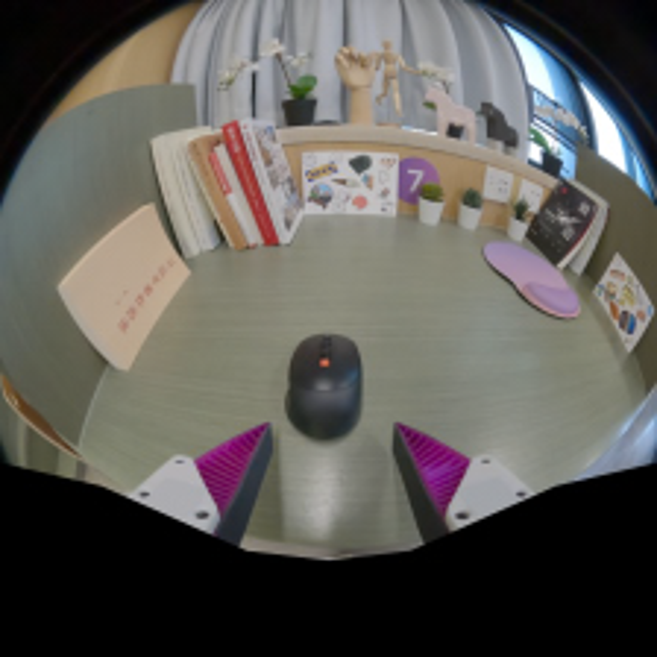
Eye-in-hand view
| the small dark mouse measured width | 2.2 inches |
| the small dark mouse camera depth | 7.9 inches |
